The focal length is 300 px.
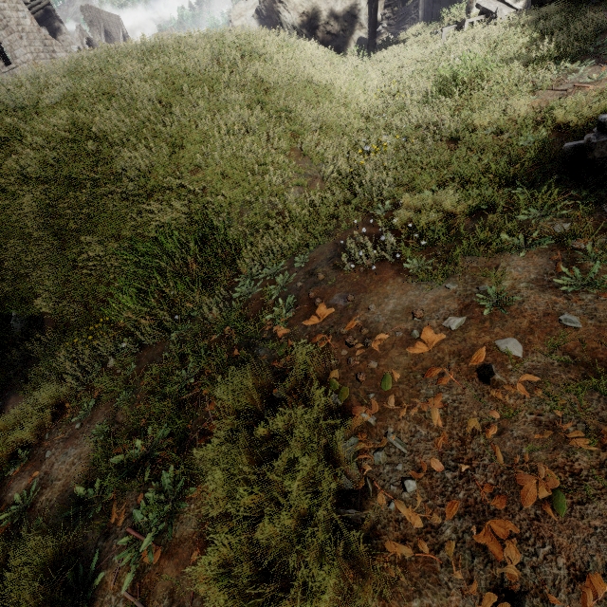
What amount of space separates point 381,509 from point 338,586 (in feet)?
1.05

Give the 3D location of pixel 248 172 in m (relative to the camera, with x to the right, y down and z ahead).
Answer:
(-0.65, -1.57, 3.62)

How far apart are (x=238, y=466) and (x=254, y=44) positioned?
26.4 ft

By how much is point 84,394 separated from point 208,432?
164 cm

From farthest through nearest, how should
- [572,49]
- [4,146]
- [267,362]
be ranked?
[4,146]
[572,49]
[267,362]

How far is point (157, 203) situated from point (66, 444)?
106 inches

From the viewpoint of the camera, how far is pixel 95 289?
427 cm

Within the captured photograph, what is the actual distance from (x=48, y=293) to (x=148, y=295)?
2.36 meters

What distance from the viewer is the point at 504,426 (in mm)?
1343

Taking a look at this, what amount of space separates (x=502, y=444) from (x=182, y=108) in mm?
4964

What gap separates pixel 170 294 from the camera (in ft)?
10.2

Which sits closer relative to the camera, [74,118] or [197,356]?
[197,356]

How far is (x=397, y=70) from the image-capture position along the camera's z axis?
7.46 m

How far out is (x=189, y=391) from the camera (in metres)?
2.30

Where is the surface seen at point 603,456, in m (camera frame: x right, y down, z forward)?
(1.13, 0.58, 1.15)

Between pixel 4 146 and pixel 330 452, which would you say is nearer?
pixel 330 452

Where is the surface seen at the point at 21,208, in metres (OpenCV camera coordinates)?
(-4.33, -1.46, 4.66)

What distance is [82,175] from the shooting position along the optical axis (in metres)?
4.12

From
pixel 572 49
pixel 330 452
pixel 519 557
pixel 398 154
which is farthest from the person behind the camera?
pixel 572 49

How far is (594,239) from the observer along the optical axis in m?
1.82

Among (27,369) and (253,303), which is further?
(27,369)

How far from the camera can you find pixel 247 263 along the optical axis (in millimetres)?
3156

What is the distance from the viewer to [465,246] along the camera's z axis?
211 cm
